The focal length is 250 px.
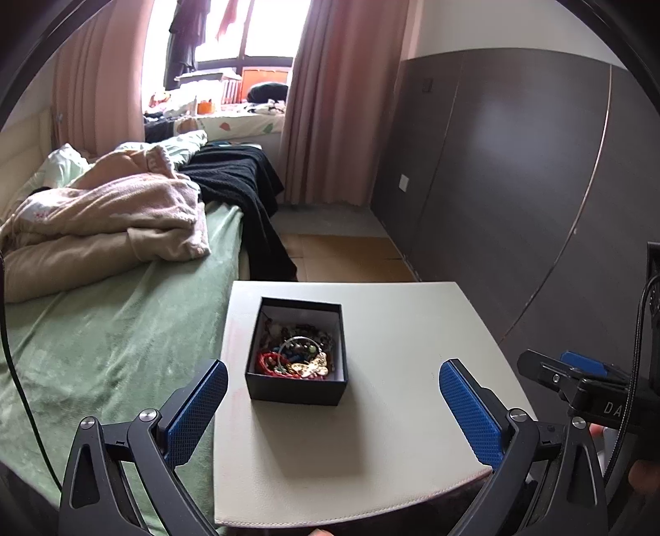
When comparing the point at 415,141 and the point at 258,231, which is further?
the point at 415,141

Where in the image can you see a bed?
[102, 351]

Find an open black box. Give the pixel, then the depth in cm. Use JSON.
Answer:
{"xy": [296, 389], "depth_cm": 24.2}

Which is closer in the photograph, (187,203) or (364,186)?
(187,203)

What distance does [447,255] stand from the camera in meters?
1.001

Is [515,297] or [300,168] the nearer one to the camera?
[515,297]

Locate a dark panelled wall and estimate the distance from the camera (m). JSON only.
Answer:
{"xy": [515, 185], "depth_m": 0.608}

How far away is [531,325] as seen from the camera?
578mm

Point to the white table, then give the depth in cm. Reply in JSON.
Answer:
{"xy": [392, 433], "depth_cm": 25.0}

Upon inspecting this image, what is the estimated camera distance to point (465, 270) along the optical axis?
89.1 cm

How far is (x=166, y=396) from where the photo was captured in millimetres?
234

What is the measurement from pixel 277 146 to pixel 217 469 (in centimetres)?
164.8

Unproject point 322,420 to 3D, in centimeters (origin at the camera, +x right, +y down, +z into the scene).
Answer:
(-1.1, 14.9, 25.5)

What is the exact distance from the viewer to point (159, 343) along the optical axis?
0.285 meters

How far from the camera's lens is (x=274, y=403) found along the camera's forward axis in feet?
0.859

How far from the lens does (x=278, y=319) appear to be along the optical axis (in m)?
0.327

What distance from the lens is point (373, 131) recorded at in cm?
137.1

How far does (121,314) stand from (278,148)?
1.453 m

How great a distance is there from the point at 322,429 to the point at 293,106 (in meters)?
1.546

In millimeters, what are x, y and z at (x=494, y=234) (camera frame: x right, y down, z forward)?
(557, -178, 732)

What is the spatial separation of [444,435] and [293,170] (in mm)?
1563
